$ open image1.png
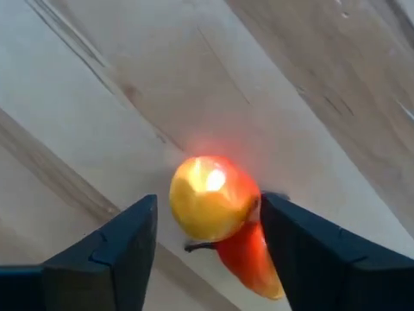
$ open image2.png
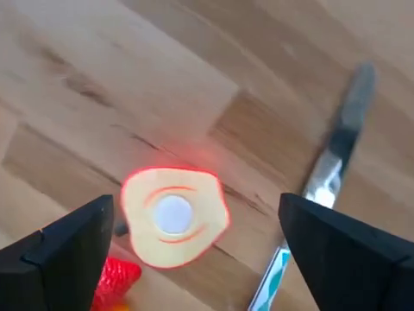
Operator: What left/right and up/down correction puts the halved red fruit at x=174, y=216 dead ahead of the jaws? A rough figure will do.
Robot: left: 1 centimetre / down: 2 centimetres
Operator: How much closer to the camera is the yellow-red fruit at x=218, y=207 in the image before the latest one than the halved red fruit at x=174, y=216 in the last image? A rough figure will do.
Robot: 5 centimetres
